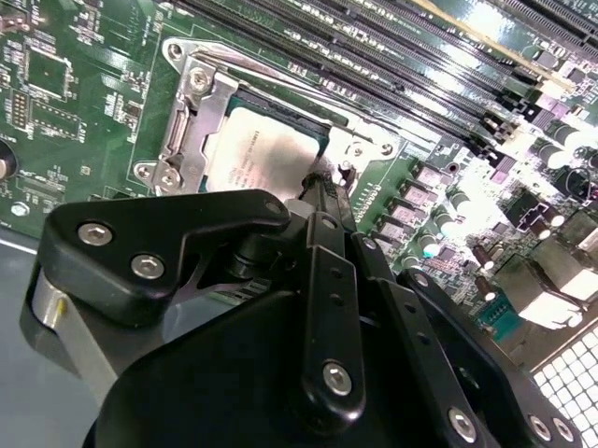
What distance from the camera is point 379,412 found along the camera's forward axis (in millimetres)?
71

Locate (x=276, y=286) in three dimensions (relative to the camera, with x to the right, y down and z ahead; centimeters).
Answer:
(-0.6, 1.9, 10.7)

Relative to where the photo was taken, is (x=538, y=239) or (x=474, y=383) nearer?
(x=474, y=383)

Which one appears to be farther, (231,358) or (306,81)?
(306,81)

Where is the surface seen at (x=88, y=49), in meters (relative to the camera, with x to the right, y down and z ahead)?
(-0.082, -0.067, 0.143)

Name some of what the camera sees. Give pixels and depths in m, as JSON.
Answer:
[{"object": "motherboard socket", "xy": [187, 122], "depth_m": 0.152}, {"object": "cpu", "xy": [257, 154], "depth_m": 0.156}]

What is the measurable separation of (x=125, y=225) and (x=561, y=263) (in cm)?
18.6

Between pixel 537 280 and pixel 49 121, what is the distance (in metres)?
0.233

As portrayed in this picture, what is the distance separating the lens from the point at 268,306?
84 millimetres

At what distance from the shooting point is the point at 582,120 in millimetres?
153

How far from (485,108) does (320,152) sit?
2.70 inches

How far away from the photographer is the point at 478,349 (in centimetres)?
9.9

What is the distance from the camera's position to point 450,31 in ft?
0.441

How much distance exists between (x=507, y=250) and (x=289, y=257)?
137 millimetres

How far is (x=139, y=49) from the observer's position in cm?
14.2

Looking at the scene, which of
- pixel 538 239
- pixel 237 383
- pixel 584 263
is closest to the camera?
pixel 237 383

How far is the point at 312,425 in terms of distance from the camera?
6.1 cm

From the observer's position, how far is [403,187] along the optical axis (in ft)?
0.557
